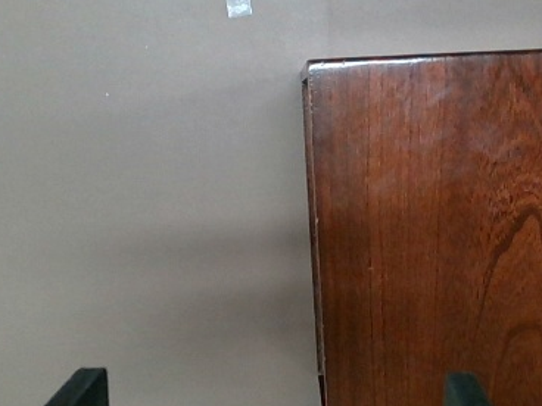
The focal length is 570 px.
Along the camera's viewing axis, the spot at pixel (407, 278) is 16 in out.
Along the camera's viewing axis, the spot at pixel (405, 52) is 23 in out.
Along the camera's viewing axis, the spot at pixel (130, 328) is 25 in out.
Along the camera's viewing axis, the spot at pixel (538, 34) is 23 in out.
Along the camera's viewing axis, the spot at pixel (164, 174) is 24 in out.
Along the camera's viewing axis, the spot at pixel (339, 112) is 15 in out.
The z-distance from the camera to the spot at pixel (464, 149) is 16 in.
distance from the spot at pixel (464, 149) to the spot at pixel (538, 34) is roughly 11 in
